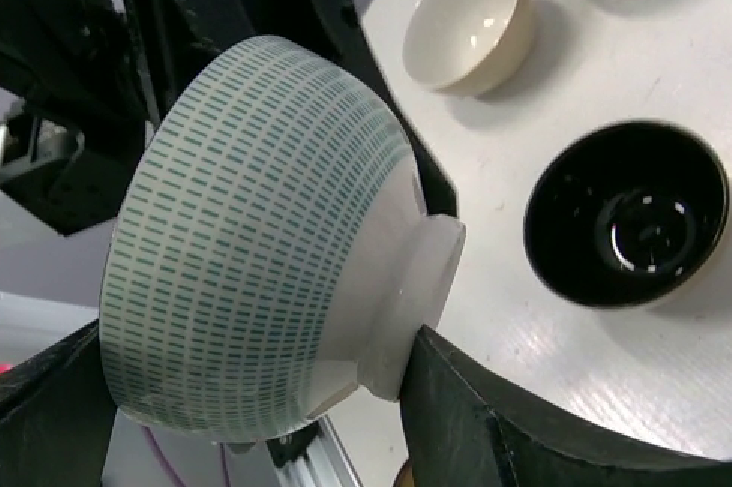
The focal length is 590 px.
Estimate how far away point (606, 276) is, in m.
0.369
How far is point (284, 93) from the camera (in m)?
0.125
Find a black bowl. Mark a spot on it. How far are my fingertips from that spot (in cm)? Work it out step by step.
Where the fingertips would meet: at (259, 329), depth ≈ 14.9 cm
Black bowl: at (626, 215), depth ≈ 37.4 cm
Forward = object depth - fingertip depth = 37.4 - 14.9 = 22.5 cm
Right of the fingertips ≈ 22.7 cm
Down from the fingertips ≈ -4.5 cm
Total distance = √(forward² + right² + down²) = √(22.5² + 22.7² + (-4.5)²) = 32.3 cm
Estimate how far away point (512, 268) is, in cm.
45.0
